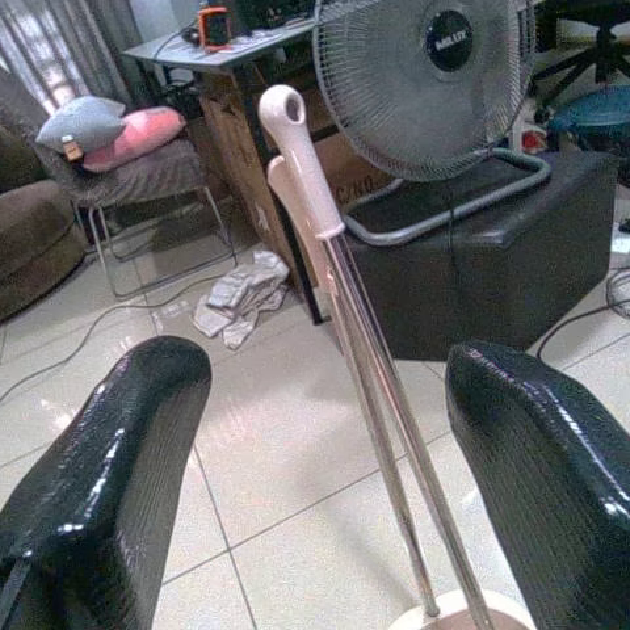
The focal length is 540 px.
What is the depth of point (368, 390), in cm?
49.0
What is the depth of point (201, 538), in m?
1.001
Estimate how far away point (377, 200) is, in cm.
116.5
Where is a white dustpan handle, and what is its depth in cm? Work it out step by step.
Pixel: (282, 105)
Edges: (273, 86), (323, 238)
Apparent size = √((323 − 273)² + (238 − 86)²) = 160 px
Physical size ≈ 10.5 cm
Distance = focal length × physical size / apparent size = 540 × 10.5 / 160 = 35.4 cm
